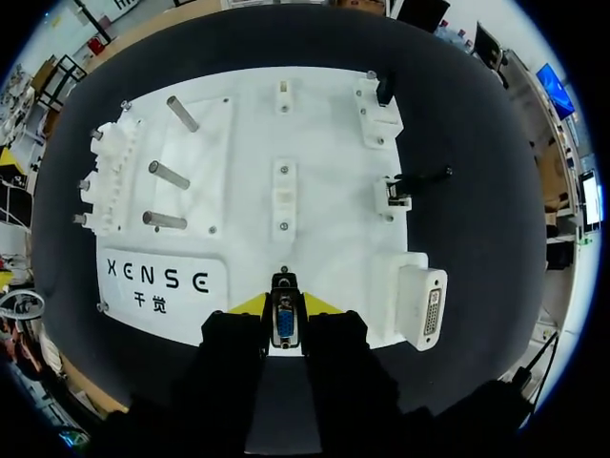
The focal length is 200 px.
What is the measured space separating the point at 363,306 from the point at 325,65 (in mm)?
227

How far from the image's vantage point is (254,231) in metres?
0.137

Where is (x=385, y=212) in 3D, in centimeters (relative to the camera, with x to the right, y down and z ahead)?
(6.4, -0.8, 13.1)

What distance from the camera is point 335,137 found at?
0.144 metres

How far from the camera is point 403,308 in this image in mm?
97

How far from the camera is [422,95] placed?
0.519 feet

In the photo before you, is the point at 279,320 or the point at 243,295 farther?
the point at 243,295

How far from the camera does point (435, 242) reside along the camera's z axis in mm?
143

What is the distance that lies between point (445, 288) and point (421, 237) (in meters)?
0.074

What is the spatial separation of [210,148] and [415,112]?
19.7 cm

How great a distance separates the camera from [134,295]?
13.1 centimetres

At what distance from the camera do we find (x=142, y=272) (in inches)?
5.23

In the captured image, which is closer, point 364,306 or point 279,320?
point 279,320

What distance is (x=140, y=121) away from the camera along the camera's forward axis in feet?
0.474

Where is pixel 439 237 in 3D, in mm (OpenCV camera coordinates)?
(128, 12, 143)

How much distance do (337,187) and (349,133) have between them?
4.8cm

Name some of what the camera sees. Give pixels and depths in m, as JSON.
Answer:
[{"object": "black upright plug", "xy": [385, 88], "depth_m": 0.109}, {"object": "printed label panel", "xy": [157, 281], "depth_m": 0.133}, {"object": "black cabled plug", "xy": [418, 179], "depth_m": 0.091}, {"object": "multi-pin plug", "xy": [284, 323], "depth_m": 0.088}, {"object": "board", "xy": [323, 163], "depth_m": 0.141}, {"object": "socket block", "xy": [422, 303], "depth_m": 0.080}]

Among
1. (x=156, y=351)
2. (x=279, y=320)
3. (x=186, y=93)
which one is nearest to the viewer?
(x=279, y=320)
